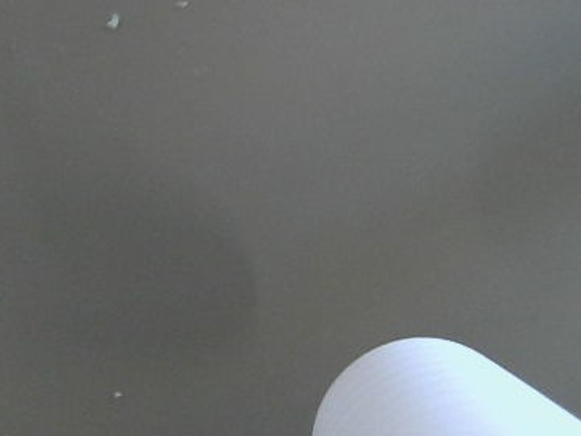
* **the surface at <104, 238> z-depth (centimeters):** 29
* **the surface at <149, 273> z-depth (centimeters):** 30
* **the surface at <235, 315> z-depth (centimeters):** 30
* **the surface at <407, 195> z-depth (centimeters):** 31
* **the surface at <525, 432> z-depth (centimeters):** 16
